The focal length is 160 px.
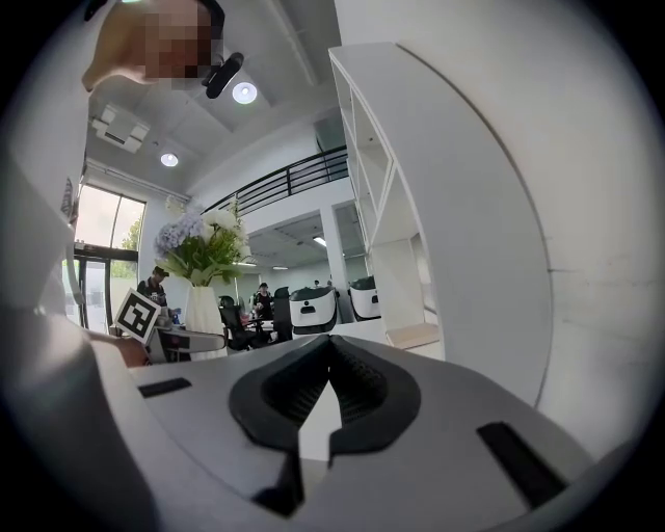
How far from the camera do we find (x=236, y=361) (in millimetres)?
65

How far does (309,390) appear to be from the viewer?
3.14 inches

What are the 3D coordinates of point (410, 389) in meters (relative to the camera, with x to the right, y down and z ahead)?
(0.031, 0.050, 0.047)

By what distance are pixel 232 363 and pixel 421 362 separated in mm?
95

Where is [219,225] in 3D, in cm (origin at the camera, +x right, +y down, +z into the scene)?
(-19.5, -6.2, 23.6)

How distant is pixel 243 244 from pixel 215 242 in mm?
58

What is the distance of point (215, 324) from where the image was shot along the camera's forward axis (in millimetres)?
228

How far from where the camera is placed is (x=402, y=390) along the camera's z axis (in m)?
0.05

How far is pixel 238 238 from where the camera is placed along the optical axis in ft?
0.90

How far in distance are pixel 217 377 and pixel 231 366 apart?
0.01m

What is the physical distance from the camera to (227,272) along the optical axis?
256 mm

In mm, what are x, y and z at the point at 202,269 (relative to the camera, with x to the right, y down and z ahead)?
(-223, 14, 224)

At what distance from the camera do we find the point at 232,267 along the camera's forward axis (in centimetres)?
26.1

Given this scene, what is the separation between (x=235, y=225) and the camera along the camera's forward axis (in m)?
0.26

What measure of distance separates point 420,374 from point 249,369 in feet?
0.26

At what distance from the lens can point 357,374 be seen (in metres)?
0.07
